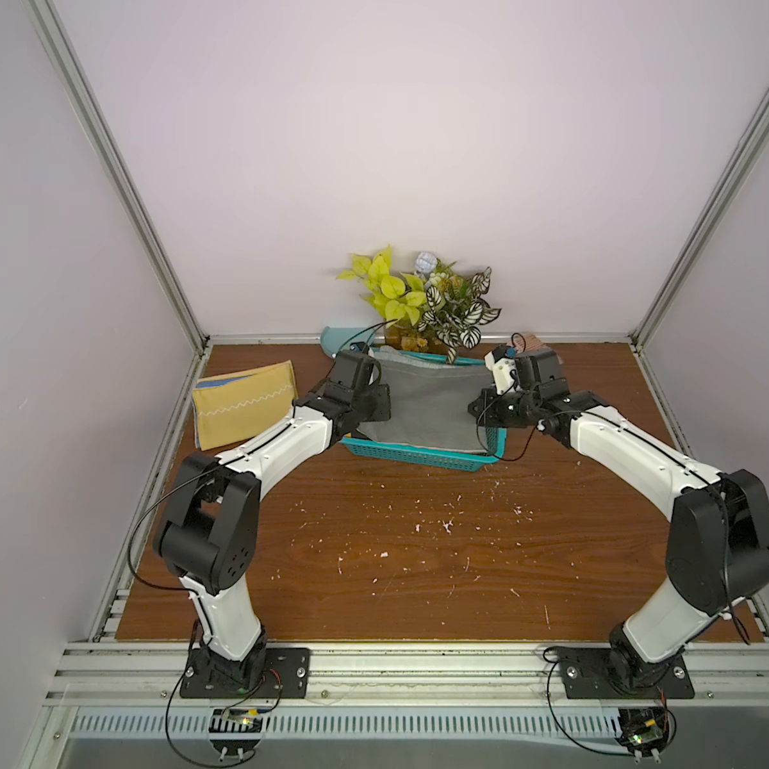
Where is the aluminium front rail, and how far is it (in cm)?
(518, 671), 76.4 cm
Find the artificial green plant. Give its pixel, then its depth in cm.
(434, 307), 94.2 cm
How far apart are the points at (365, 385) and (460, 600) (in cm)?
42.1
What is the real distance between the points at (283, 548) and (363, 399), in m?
0.34
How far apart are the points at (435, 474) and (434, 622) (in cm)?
28.4
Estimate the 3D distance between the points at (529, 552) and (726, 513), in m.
0.42
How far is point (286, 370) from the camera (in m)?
1.15
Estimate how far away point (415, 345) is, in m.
1.08
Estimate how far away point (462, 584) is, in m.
0.84
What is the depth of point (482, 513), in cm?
91.9
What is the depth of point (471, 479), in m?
0.97
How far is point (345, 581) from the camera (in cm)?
85.2
